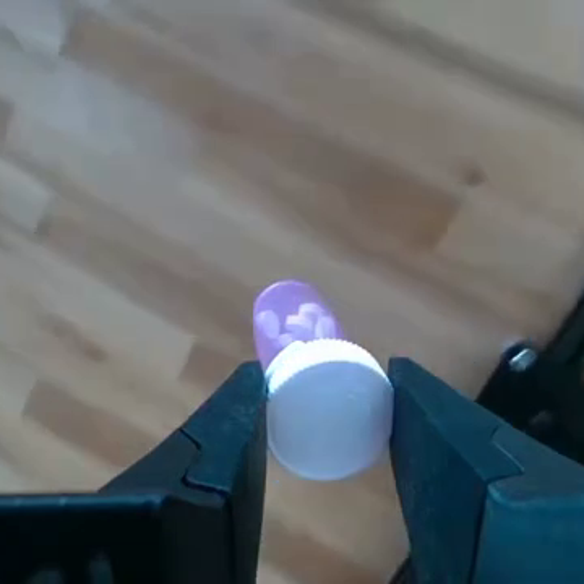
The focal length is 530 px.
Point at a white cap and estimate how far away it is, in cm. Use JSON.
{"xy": [328, 411], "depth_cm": 9.9}
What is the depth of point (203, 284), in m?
0.370
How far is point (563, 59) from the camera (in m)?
0.305
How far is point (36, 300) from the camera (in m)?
0.398
